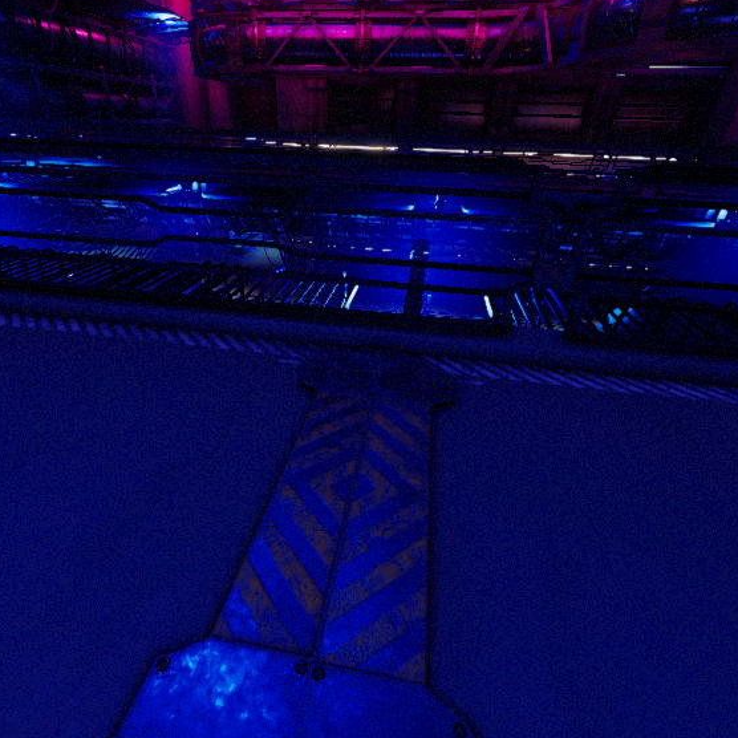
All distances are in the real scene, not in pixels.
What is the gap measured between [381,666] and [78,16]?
104ft

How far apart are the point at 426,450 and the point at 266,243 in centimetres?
218

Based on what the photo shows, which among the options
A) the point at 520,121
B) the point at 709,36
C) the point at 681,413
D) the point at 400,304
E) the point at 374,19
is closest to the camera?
the point at 681,413

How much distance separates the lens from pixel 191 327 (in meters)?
3.70

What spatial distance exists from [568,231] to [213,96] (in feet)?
99.8

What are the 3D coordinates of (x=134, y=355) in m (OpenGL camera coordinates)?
(-1.86, 0.10, -3.27)

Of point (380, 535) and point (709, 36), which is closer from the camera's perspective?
point (380, 535)

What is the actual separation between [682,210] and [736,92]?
12.8 metres

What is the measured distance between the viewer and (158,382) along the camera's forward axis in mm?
2939

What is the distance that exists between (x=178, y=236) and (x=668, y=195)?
48.9 ft

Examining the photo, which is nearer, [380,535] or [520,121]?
[380,535]

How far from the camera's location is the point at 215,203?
16051 mm

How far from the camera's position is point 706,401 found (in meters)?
3.11

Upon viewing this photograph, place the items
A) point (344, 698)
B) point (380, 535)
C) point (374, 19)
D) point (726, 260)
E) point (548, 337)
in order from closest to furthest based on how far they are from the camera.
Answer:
point (344, 698)
point (380, 535)
point (548, 337)
point (726, 260)
point (374, 19)

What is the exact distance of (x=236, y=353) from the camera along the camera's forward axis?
11.1 feet

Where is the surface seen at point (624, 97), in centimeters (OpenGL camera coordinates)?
(1293, 1375, -2301)

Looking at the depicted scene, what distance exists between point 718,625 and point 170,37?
38.8 meters

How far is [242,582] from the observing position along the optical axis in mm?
1644

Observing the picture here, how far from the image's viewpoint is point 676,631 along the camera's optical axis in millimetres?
1630

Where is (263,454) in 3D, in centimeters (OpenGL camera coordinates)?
(-60, -49, -235)

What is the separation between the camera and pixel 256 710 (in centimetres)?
127

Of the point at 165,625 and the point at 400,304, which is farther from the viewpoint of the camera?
the point at 400,304

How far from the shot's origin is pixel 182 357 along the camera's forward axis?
3274mm
